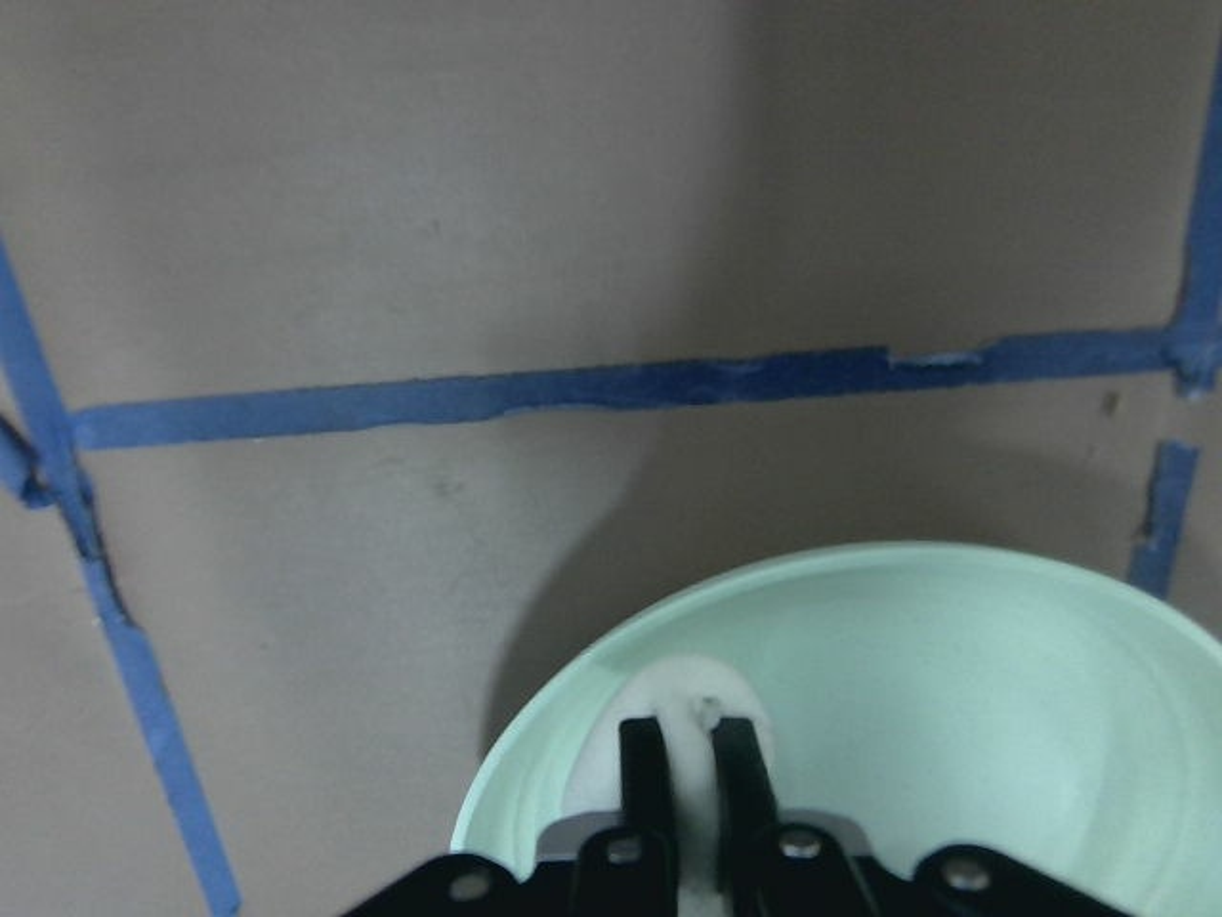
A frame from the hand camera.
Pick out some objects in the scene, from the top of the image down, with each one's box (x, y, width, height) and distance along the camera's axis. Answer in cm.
blue tape: [0, 245, 241, 672]; 18.2 cm
blue tape: [73, 329, 1097, 120]; 18.2 cm
blue tape: [0, 416, 52, 92]; 18.9 cm
blue tape: [1128, 441, 71, 157]; 20.1 cm
light green bowl: [453, 543, 769, 374]; 21.0 cm

